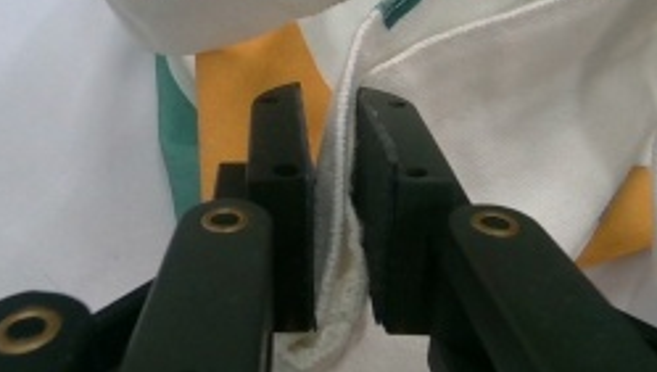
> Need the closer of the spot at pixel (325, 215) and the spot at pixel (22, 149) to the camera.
spot at pixel (325, 215)
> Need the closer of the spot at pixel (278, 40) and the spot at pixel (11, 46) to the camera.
spot at pixel (278, 40)
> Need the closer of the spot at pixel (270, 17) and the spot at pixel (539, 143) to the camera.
spot at pixel (270, 17)
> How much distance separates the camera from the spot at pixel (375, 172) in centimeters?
9.4
